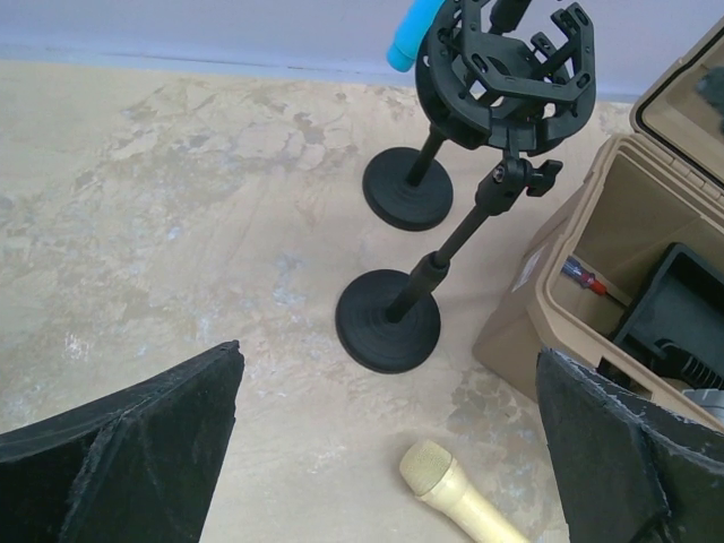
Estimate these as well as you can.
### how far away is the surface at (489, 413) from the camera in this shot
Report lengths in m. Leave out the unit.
0.491

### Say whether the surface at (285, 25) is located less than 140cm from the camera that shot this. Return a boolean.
True

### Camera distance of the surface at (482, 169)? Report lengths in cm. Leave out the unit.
62.3

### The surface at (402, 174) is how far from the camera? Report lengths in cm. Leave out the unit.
56.9

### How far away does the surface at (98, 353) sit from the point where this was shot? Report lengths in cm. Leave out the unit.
43.9

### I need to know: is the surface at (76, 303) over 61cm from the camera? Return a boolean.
False

